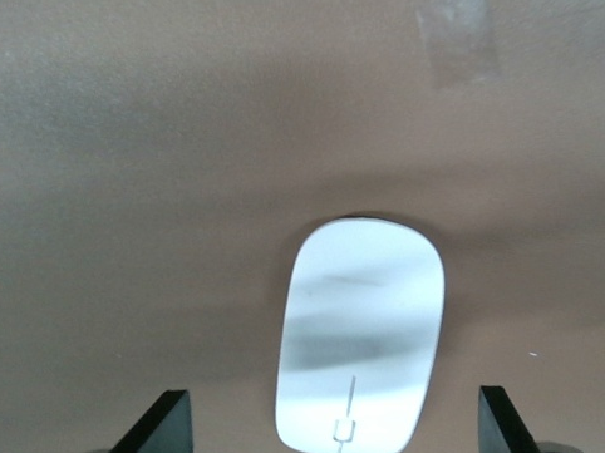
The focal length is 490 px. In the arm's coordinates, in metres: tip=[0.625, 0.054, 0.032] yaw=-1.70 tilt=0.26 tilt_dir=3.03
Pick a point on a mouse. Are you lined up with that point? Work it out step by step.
Mouse: pixel (365, 299)
Going straight down, the gripper lands at: (341, 345)
Gap right in the picture ≈ 0.011 m
Gap up in the picture ≈ 0.020 m
Picture right, in the arm's axes = (cos(yaw), sin(yaw)) = (cos(-1.70), sin(-1.70)) = (-0.129, -0.992)
Picture up, in the arm's axes = (-sin(yaw), cos(yaw)) = (0.992, -0.129)
Move = gap right × picture right + gap up × picture up = 0.011 × (-0.129, -0.992) + 0.020 × (0.992, -0.129) = (0.018, -0.013) m
New position = tip + move = (0.625, 0.054) + (0.018, -0.013) = (0.643, 0.041) m
Length of the move = √(0.018² + (-0.013)²) = 0.022 m
Lined up (within 0.02 m)? 0.022 ≥ 0.02, so no
